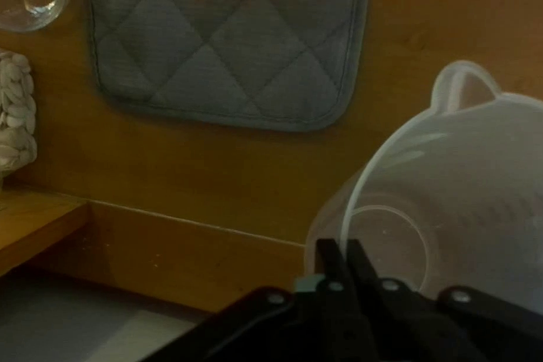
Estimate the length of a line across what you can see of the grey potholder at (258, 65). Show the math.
True size ~ 20.4 cm
Edge pixels: (93, 65), (357, 65)
Apparent size = 357 - 93 = 264 px
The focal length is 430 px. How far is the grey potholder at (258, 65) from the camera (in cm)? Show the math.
Distance = focal length * true size / apparent size = 430 * 20.4 / 264 = 33.2 cm
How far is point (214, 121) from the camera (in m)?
0.329
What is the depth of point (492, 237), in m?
0.228
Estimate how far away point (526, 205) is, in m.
0.207
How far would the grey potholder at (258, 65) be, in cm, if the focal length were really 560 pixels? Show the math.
Distance = focal length * true size / apparent size = 560 * 20.4 / 264 = 43.3 cm
